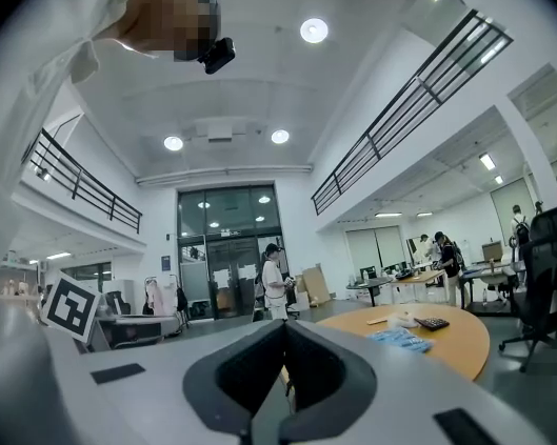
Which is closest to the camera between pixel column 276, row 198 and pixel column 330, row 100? pixel column 330, row 100
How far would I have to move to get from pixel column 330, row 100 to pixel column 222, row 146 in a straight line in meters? 3.28
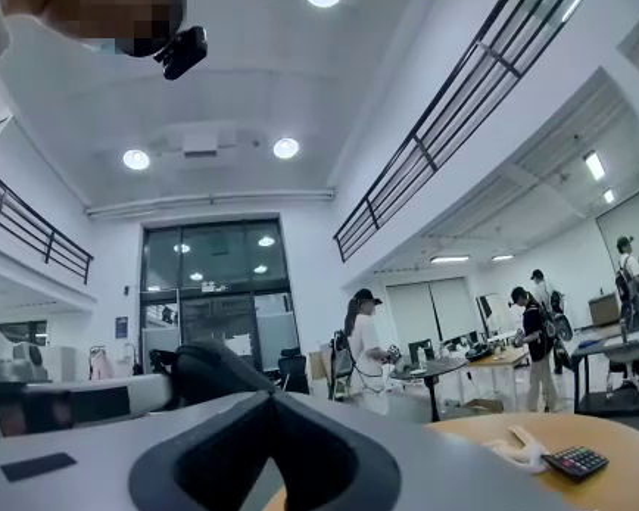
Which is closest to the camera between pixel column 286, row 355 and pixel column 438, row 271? pixel column 286, row 355
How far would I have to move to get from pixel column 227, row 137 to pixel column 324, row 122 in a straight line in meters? 1.95
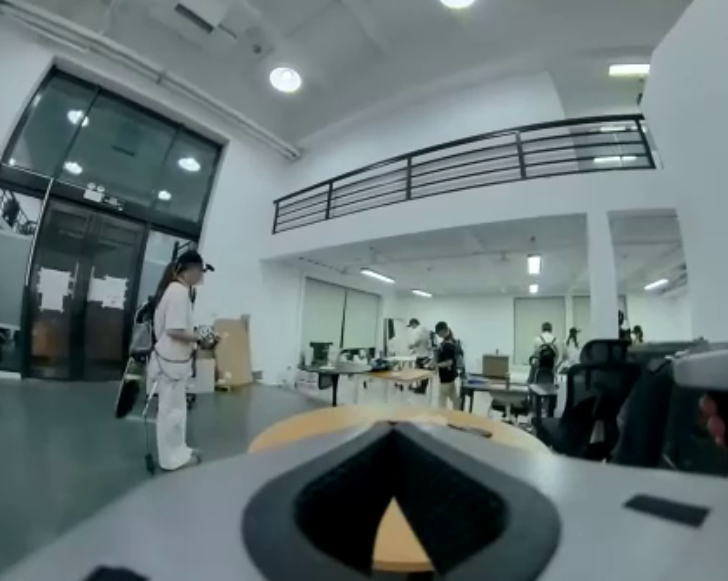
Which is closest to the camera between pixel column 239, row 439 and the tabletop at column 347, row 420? tabletop at column 347, row 420
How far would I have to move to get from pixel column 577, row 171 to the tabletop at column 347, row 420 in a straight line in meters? 3.20
